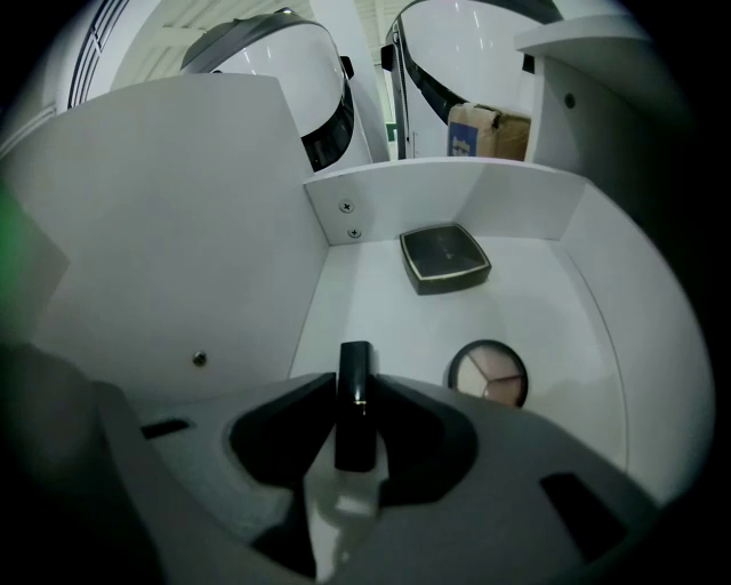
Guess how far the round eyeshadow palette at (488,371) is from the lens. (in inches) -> 3.0 inches
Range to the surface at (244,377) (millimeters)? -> 83 millimeters
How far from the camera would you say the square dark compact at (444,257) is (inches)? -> 5.0 inches
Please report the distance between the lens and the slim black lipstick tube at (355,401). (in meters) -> 0.097 meters
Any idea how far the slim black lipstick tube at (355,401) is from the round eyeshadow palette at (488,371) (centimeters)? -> 8.0 centimeters
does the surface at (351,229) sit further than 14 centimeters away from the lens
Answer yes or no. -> yes
